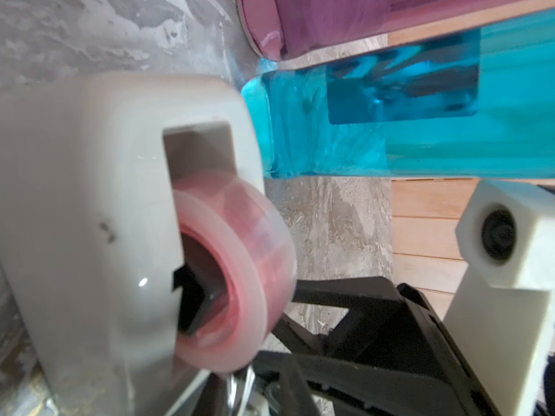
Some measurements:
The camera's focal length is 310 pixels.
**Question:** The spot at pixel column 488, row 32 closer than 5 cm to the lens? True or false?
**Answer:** false

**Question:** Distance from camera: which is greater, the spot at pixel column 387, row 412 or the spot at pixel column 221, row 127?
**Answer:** spot at pixel column 387, row 412

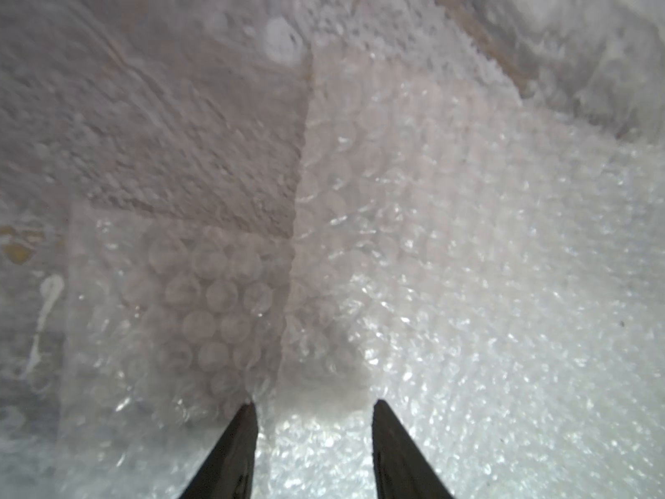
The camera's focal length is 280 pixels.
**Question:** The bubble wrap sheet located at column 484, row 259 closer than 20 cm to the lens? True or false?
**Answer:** true

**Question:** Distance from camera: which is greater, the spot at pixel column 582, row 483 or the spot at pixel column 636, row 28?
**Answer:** spot at pixel column 582, row 483

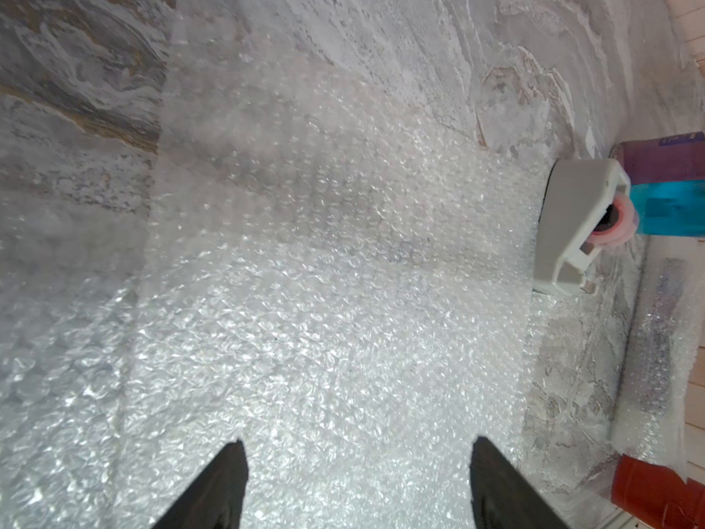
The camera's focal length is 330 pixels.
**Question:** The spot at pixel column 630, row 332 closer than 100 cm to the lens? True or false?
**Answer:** true

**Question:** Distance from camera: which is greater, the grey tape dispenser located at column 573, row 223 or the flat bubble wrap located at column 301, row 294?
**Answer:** grey tape dispenser

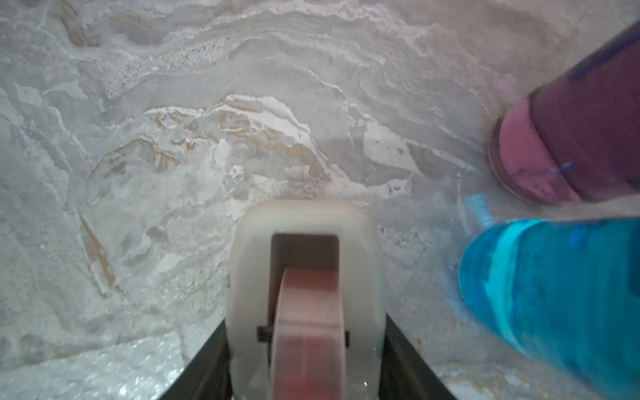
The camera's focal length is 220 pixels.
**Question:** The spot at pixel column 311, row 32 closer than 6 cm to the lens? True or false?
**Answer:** false

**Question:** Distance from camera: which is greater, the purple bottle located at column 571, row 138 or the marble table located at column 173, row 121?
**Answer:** marble table

